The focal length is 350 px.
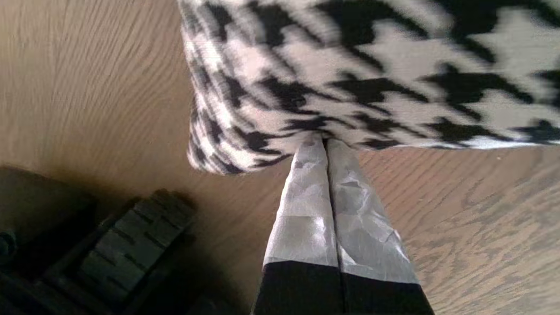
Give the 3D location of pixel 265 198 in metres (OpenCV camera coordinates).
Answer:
(-0.015, 0.043, 0.366)

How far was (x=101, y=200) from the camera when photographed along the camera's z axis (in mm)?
499

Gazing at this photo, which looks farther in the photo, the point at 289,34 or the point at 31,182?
the point at 31,182

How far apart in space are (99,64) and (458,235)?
38.2 centimetres

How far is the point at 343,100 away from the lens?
0.295 ft

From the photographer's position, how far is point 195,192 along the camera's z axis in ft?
1.332

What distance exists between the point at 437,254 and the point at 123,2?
0.361 meters

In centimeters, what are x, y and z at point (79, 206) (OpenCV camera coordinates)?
(-23.0, 5.7, 40.4)

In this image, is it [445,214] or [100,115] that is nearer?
[445,214]

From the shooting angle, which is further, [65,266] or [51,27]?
[51,27]

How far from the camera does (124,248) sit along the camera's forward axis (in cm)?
32.1

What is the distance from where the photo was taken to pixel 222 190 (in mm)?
386

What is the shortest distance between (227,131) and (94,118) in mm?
353

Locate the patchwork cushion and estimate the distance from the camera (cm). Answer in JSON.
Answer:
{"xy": [402, 52], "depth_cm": 7.2}

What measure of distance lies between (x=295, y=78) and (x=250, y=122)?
1.02 inches

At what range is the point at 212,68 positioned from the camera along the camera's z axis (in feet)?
0.347

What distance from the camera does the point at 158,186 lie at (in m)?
0.429

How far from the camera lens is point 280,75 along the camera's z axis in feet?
0.290
